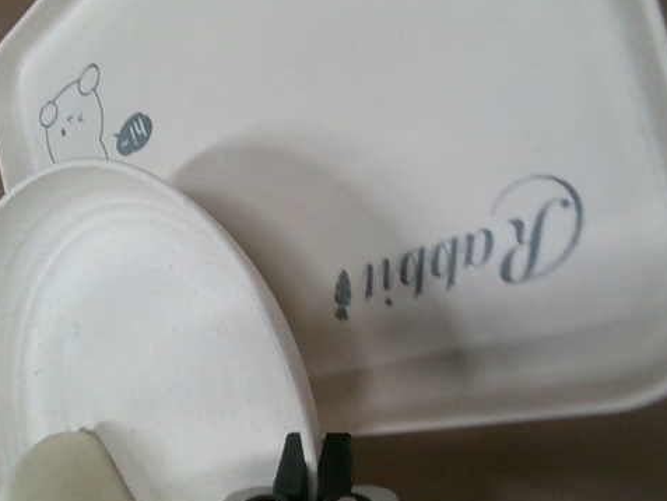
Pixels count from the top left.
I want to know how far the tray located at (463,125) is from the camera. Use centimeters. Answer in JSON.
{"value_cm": 15.9}
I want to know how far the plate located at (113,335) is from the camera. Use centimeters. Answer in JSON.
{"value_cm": 20.4}
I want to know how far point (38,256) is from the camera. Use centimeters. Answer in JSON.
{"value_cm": 21.3}
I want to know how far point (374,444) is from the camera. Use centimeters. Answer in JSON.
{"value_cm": 18.8}
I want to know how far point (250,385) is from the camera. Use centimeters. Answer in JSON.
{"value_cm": 17.4}
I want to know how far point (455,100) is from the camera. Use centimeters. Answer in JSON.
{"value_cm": 16.0}
